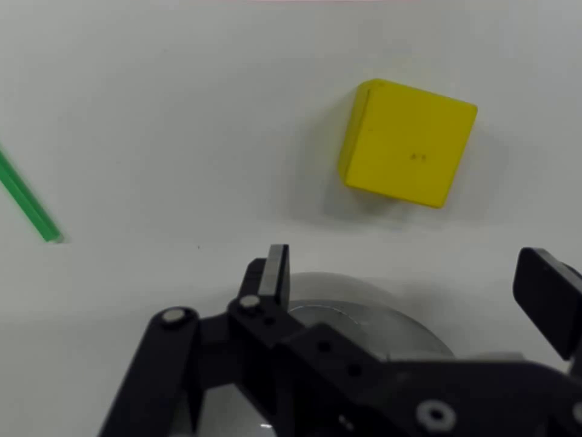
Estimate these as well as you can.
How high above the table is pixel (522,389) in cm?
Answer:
17.0 cm.
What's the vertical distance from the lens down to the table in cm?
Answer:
23.8 cm.
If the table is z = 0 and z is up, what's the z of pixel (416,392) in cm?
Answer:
17.5 cm.
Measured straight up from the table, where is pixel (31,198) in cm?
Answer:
0.0 cm.
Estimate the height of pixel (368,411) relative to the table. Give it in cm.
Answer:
17.7 cm.
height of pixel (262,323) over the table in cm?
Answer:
14.2 cm.
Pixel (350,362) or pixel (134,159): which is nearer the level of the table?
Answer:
Pixel (134,159).
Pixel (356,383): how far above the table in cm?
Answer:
17.0 cm.
